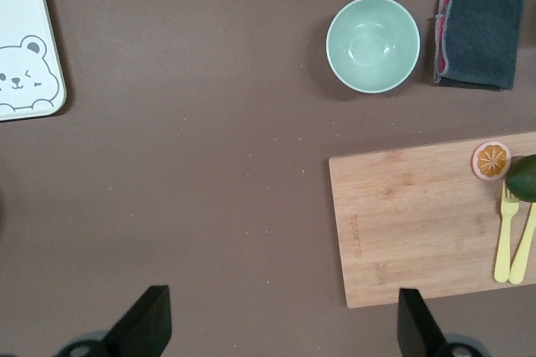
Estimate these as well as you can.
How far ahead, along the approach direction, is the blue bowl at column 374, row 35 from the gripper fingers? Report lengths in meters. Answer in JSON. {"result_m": 0.385}
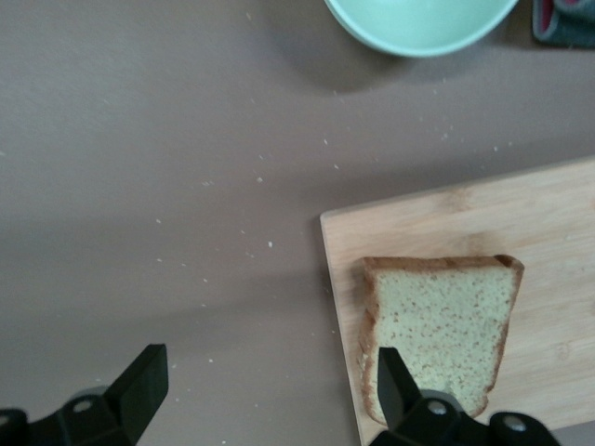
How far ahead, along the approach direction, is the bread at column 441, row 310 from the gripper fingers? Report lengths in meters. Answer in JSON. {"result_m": 0.092}
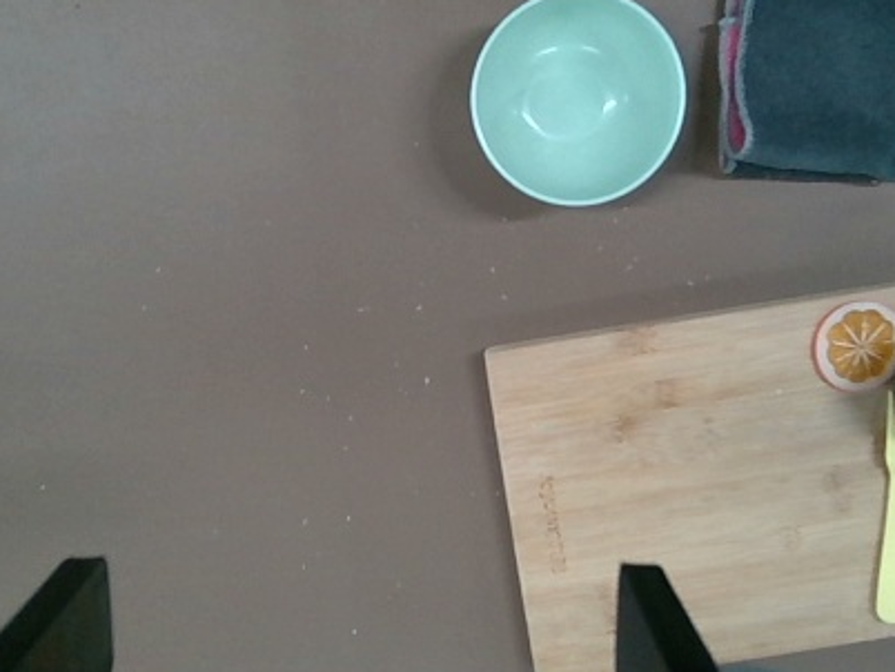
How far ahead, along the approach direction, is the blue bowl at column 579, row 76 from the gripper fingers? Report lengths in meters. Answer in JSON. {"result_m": 0.369}
